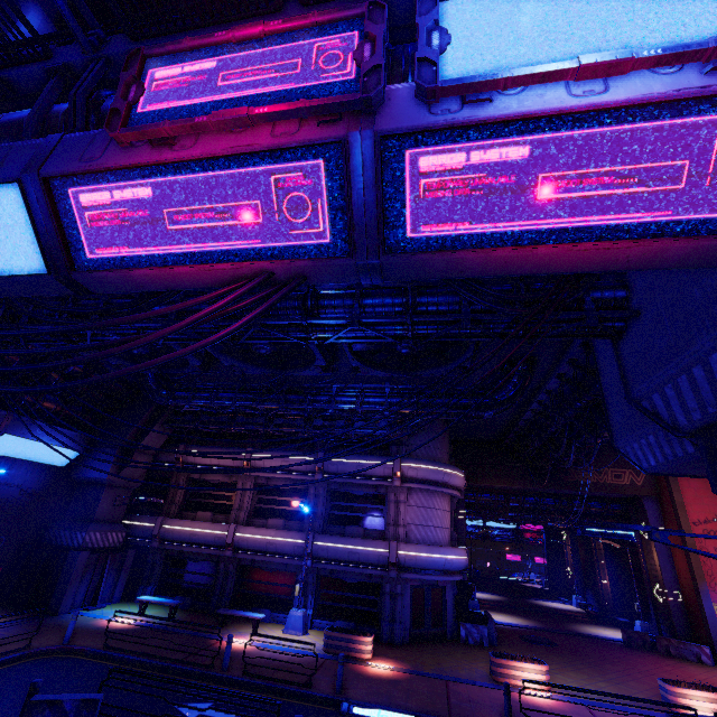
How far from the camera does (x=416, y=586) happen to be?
2022cm

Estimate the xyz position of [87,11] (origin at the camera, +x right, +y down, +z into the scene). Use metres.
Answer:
(-4.79, -6.14, 6.34)

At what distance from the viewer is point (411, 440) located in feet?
76.0

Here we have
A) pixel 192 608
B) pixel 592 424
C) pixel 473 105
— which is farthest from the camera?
pixel 192 608

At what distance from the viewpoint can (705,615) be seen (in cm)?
2131

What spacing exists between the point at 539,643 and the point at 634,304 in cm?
2315

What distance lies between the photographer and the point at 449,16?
4.27m

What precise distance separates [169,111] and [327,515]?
71.4 ft

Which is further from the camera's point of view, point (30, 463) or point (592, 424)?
point (30, 463)

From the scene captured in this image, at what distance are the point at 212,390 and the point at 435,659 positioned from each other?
16667 mm

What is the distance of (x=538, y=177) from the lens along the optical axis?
417 cm

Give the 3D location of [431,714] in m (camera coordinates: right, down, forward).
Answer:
(2.36, 11.44, 11.53)

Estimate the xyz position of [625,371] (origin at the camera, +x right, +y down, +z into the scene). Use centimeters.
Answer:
(579, 28, 777)

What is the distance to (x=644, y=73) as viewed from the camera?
12.6ft

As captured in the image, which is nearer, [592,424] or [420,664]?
[420,664]

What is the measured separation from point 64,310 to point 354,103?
6.66 meters

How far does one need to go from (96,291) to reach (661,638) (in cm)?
3358

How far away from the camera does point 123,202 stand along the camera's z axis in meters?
5.25

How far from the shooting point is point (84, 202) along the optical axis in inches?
211

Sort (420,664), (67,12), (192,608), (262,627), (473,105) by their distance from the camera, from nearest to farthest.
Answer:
(473,105) < (67,12) < (420,664) < (262,627) < (192,608)

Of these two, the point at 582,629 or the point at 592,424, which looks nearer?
the point at 592,424

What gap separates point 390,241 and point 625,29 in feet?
10.4

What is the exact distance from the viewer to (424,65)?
13.4 feet
